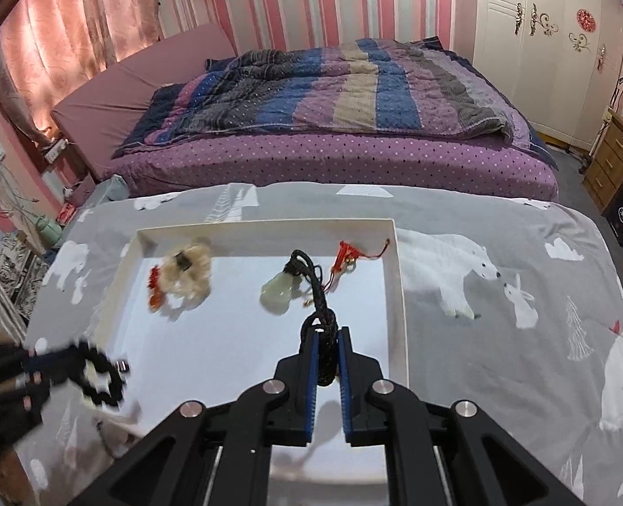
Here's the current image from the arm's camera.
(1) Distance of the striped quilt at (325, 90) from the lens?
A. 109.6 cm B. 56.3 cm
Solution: A
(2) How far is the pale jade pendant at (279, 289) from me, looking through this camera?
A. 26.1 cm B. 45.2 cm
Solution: A
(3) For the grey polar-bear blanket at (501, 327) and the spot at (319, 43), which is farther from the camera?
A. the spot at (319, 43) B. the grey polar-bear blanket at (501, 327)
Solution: A
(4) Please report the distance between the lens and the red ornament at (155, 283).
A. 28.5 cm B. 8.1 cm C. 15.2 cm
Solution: A
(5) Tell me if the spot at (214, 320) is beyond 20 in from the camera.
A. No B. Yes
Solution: A
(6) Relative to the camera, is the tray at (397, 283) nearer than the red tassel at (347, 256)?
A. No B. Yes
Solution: B
